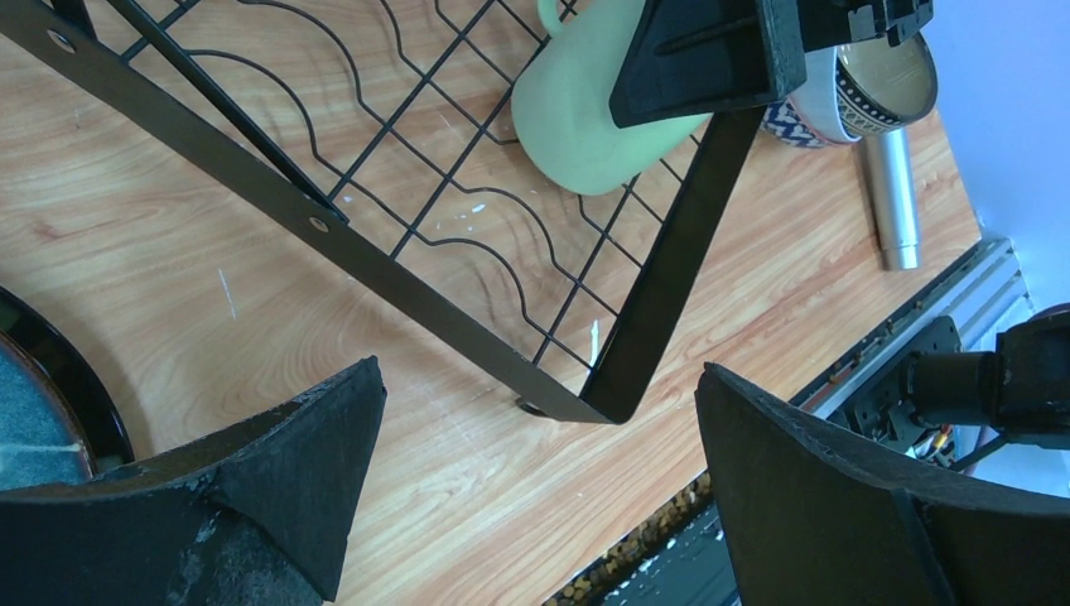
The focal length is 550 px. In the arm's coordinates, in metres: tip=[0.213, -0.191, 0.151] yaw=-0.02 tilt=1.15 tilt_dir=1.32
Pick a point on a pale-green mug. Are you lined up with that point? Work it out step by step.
Pale-green mug: pixel (588, 154)
Spot straight below the gripper: (406, 392)
Error right in the image ≈ 0.069 m
Error up in the image ≈ 0.118 m
Image right, in the arm's axes = (cos(yaw), sin(yaw)) = (cos(-0.02), sin(-0.02)) = (1.000, -0.020)
Image up, in the arm's axes = (-sin(yaw), cos(yaw)) = (0.020, 1.000)
Move = error right · image right + error up · image up = 0.069 · (1.000, -0.020) + 0.118 · (0.020, 1.000) = (0.071, 0.117) m
New position = tip + move = (0.213, -0.191) + (0.071, 0.117) = (0.284, -0.074) m
Length of the move = √(0.071² + 0.117²) = 0.137 m
Lined up (within 0.02 m)? 0.137 ≥ 0.02, so no
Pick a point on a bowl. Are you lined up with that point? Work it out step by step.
Bowl: pixel (886, 75)
Spot straight below the gripper: (406, 392)
Error right in the image ≈ 0.278 m
Error up in the image ≈ 0.212 m
Image right, in the arm's axes = (cos(yaw), sin(yaw)) = (cos(-0.02), sin(-0.02)) = (1.000, -0.020)
Image up, in the arm's axes = (-sin(yaw), cos(yaw)) = (0.020, 1.000)
Move = error right · image right + error up · image up = 0.278 · (1.000, -0.020) + 0.212 · (0.020, 1.000) = (0.282, 0.206) m
New position = tip + move = (0.213, -0.191) + (0.282, 0.206) = (0.495, 0.015) m
Length of the move = √(0.282² + 0.206²) = 0.349 m
Lined up (within 0.02 m)? 0.349 ≥ 0.02, so no
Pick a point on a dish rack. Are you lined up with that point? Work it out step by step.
Dish rack: pixel (328, 100)
Spot straight below the gripper: (406, 392)
Error right in the image ≈ -0.050 m
Error up in the image ≈ 0.142 m
Image right, in the arm's axes = (cos(yaw), sin(yaw)) = (cos(-0.02), sin(-0.02)) = (1.000, -0.020)
Image up, in the arm's axes = (-sin(yaw), cos(yaw)) = (0.020, 1.000)
Move = error right · image right + error up · image up = -0.050 · (1.000, -0.020) + 0.142 · (0.020, 1.000) = (-0.047, 0.143) m
New position = tip + move = (0.213, -0.191) + (-0.047, 0.143) = (0.166, -0.048) m
Length of the move = √((-0.047)² + 0.143²) = 0.151 m
Lined up (within 0.02 m)? 0.151 ≥ 0.02, so no
